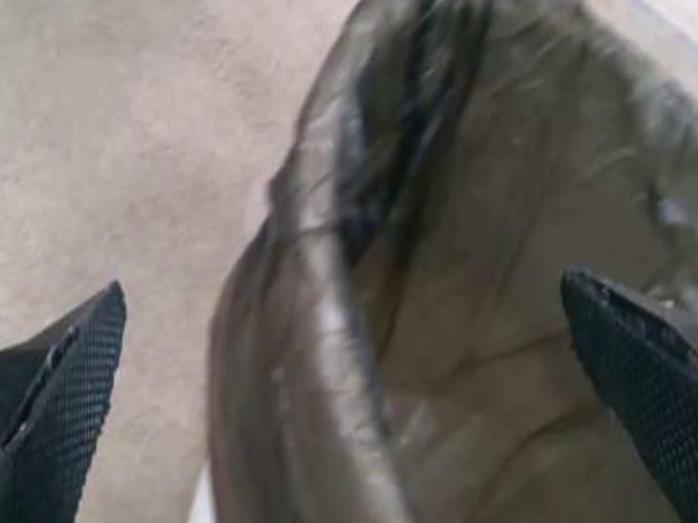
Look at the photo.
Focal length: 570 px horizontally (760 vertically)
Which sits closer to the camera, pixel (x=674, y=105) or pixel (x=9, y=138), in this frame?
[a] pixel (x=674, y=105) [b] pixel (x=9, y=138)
a
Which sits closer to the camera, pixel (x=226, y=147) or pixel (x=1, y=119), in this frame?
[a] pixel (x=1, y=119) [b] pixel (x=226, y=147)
a
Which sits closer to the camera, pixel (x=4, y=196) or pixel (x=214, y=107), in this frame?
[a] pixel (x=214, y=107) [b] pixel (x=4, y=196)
b
